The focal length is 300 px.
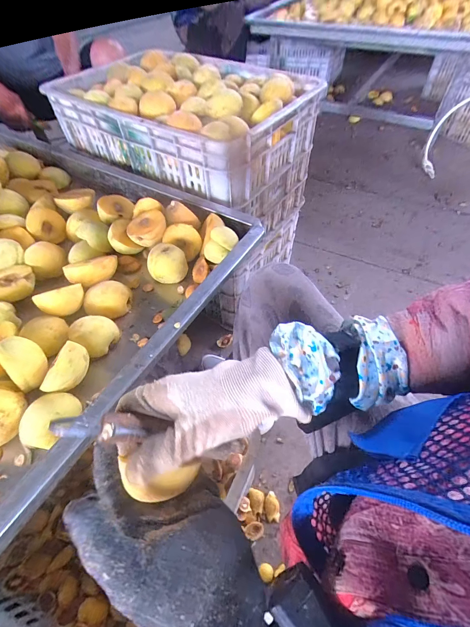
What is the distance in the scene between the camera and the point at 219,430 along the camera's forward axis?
0.23m

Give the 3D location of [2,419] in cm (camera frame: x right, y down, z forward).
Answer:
(-25.5, 11.7, 33.5)

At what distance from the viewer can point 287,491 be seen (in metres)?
0.66

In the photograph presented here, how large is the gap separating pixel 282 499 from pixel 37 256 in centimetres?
66.9

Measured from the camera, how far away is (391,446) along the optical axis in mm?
208

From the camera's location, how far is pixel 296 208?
81.8cm

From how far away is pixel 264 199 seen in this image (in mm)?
644

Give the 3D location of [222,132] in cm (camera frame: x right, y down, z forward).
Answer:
(-2.0, -28.5, 48.0)

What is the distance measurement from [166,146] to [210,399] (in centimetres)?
48.2

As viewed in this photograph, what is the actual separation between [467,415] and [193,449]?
0.18m

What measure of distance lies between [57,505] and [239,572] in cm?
45.2

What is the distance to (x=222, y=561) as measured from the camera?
21.0 cm

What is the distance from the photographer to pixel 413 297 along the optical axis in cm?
100.4

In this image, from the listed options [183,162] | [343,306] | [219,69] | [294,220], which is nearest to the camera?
[183,162]

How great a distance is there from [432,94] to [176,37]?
1700 millimetres

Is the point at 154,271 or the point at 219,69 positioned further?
the point at 219,69

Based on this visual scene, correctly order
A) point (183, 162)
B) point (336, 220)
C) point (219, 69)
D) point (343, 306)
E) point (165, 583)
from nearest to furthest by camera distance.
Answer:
point (165, 583) < point (183, 162) < point (219, 69) < point (343, 306) < point (336, 220)

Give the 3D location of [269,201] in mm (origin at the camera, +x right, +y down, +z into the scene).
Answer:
(75, -245, 665)

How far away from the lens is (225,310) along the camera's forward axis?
0.87 m

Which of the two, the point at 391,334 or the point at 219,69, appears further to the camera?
the point at 219,69

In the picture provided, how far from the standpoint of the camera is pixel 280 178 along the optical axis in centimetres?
66.9

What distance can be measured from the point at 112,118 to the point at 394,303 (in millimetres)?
927
